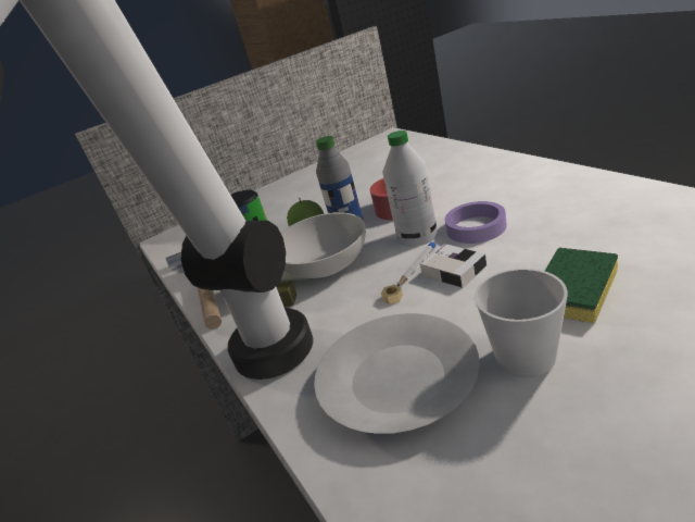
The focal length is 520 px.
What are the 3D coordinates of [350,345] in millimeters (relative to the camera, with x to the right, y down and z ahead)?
(3, 105, 642)

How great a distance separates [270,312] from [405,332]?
0.169m

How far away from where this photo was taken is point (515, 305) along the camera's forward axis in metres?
0.582

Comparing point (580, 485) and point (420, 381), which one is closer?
point (580, 485)

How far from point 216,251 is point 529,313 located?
357 mm

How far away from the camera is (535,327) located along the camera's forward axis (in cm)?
49.9

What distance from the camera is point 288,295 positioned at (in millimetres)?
765

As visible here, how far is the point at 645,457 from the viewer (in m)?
0.443

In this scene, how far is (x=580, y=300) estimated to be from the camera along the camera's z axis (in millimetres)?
592

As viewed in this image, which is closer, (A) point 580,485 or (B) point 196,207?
(A) point 580,485

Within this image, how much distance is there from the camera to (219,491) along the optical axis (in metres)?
1.335

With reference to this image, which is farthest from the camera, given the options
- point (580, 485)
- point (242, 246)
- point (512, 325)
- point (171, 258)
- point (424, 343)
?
point (171, 258)

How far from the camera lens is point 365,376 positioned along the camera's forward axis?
0.604 meters

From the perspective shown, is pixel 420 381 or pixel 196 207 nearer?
pixel 196 207

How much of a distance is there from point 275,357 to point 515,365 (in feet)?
0.918

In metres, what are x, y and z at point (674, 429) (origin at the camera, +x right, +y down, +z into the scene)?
(0.291, 0.149, 0.459)

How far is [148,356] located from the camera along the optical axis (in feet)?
6.352

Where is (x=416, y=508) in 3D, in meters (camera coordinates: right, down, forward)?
(0.061, 0.218, 0.455)

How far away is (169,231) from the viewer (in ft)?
3.790

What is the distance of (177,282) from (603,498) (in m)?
0.745

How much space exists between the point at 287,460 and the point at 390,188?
1.419 feet

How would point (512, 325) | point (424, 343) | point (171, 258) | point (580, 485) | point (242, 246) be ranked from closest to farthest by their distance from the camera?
point (580, 485), point (512, 325), point (242, 246), point (424, 343), point (171, 258)

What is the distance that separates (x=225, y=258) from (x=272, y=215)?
1.719ft
